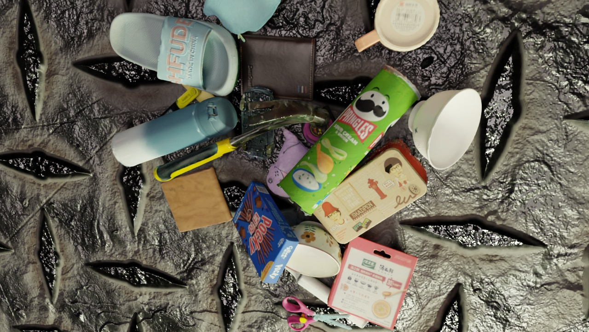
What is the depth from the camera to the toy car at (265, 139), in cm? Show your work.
Opposite edges: (257, 86), (257, 158)
Real size across the line of sight ≈ 11.7 cm
Apparent size = 158 − 86 = 72 px
Focal length ≈ 420 px
Distance from the camera = focal length × real size ÷ apparent size = 420 × 11.7 ÷ 72 = 68.2 cm
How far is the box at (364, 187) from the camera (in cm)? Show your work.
Opposite edges: (328, 232), (418, 160)
Real size across the line of sight ≈ 18.0 cm
Apparent size = √((418 − 328)² + (232 − 160)²) = 115 px
Distance from the camera = focal length × real size ÷ apparent size = 420 × 18.0 ÷ 115 = 65.7 cm
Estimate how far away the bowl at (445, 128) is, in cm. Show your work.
Opposite edges: (443, 91), (443, 169)
Real size across the line of sight ≈ 11.2 cm
Apparent size = 169 − 91 = 78 px
Distance from the camera = focal length × real size ÷ apparent size = 420 × 11.2 ÷ 78 = 60.3 cm
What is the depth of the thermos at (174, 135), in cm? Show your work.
Opposite edges: (112, 153), (236, 111)
Real size across the line of sight ≈ 21.4 cm
Apparent size = √((236 − 112)² + (153 − 111)²) = 131 px
Distance from the camera = focal length × real size ÷ apparent size = 420 × 21.4 ÷ 131 = 68.6 cm
